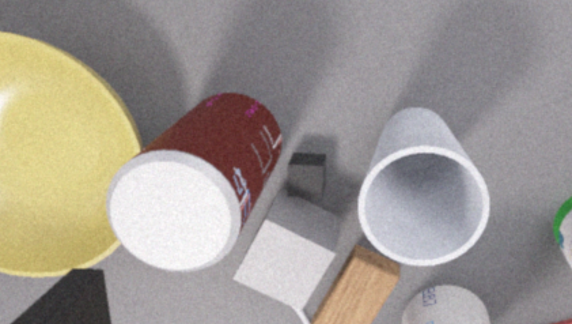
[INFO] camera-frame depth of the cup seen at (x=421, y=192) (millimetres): 356
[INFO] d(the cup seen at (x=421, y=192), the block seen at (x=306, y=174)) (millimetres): 77
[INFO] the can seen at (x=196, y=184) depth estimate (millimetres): 283
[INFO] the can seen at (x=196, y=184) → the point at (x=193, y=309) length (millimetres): 208
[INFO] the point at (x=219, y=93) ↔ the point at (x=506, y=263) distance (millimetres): 239
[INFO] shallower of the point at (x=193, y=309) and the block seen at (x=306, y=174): block seen at (x=306, y=174)
